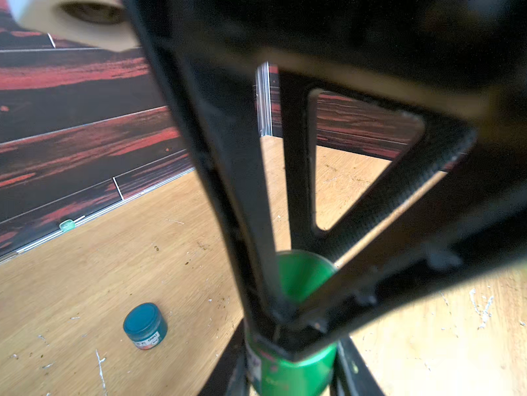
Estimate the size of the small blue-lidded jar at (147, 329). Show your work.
Real size ≈ 4.4 cm
Edges: (133, 308), (157, 344)
Size in the image = √((157 - 133)² + (344 - 308)²) = 43 px
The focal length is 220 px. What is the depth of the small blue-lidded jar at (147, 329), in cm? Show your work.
Depth = focal length × real size / size in the image = 220 × 4.4 / 43 = 22.5 cm
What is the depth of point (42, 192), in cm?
38.4
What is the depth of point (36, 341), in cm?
25.0
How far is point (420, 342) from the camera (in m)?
0.242
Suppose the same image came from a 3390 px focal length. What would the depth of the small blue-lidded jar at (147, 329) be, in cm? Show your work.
Depth = focal length × real size / size in the image = 3390 × 4.4 / 43 = 346.9 cm
